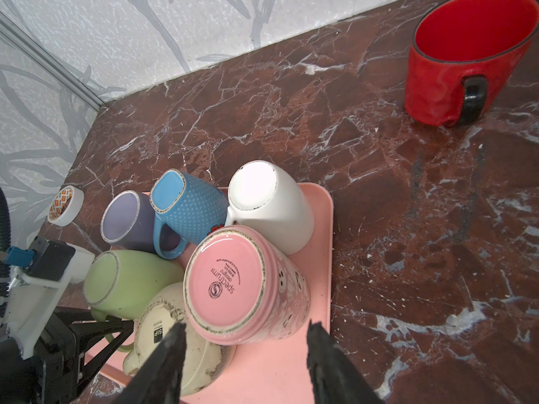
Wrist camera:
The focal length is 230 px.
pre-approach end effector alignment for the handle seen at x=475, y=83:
Right by 20.1 centimeters, then up by 8.6 centimeters.
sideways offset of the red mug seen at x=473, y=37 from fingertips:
Right by 24.9 centimeters.
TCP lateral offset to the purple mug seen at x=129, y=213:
Left by 15.3 centimeters.
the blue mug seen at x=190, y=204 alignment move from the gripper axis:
Left by 5.9 centimeters, then down by 3.1 centimeters.
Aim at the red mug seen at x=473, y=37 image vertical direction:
Up.
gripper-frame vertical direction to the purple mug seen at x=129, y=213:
Down.
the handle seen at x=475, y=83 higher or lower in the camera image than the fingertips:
Higher.
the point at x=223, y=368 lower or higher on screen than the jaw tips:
Lower.
